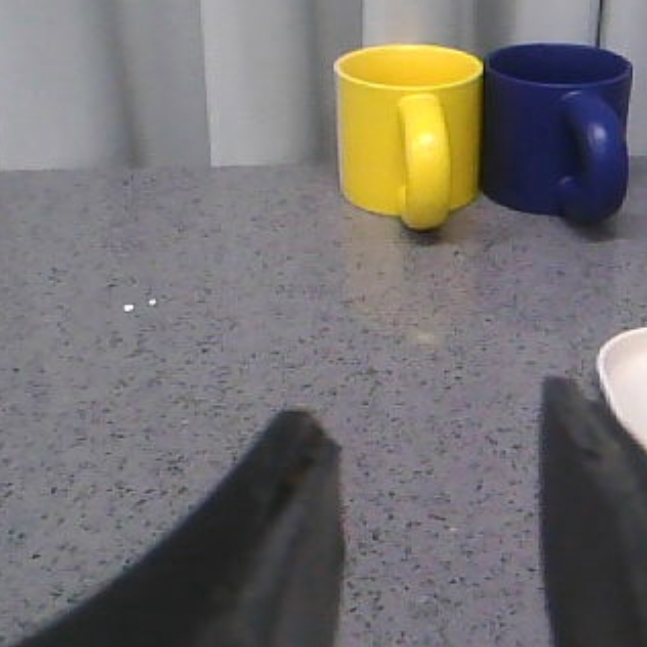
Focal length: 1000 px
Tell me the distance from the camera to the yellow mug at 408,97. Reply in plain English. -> 0.564 m from the camera.
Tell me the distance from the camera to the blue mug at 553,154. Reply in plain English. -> 0.583 m from the camera.
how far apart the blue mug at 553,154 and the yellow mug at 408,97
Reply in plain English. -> Around 0.091 m, point to point.
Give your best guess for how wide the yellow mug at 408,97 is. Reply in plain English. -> Best guess: 0.085 m.
